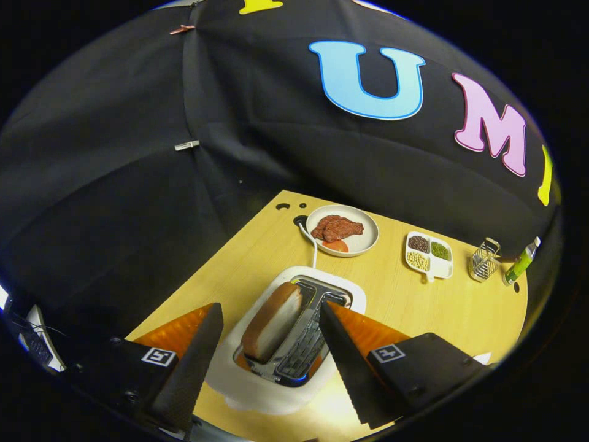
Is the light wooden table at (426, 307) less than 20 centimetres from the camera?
No.
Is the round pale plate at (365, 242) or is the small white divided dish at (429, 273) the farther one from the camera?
The round pale plate lies farther out.
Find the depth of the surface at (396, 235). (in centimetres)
About 54.3 centimetres from the camera.
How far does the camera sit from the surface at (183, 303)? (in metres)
Somewhere near 0.346 metres.
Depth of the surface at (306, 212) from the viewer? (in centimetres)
It's about 63.6 centimetres away.
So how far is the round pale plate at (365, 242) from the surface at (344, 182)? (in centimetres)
25.9 centimetres or so.
